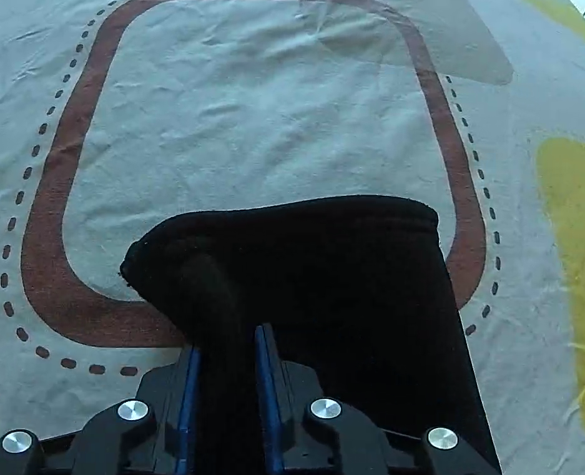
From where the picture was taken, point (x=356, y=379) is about 0.131 m away.
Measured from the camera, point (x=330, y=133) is 0.183 m away.
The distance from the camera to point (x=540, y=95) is 0.249 m.
